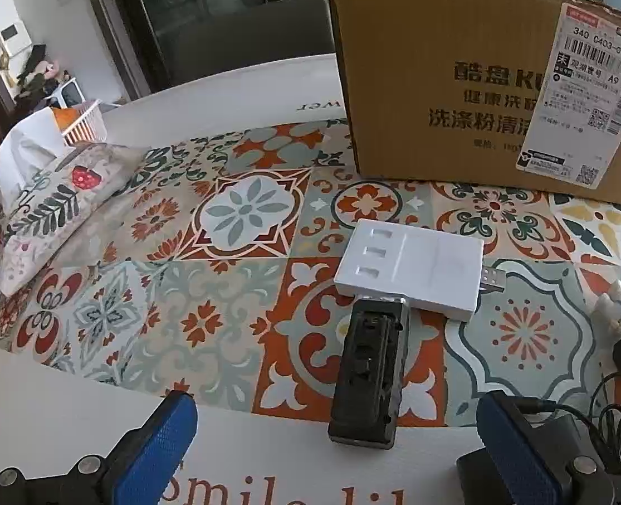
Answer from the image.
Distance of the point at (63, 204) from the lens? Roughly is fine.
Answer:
29 cm
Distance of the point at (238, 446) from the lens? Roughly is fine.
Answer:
14 cm
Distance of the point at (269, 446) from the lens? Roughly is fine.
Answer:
14 cm
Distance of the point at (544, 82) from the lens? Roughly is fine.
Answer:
15 cm
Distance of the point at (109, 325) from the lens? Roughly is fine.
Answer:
22 cm
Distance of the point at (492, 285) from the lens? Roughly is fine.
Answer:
16 cm
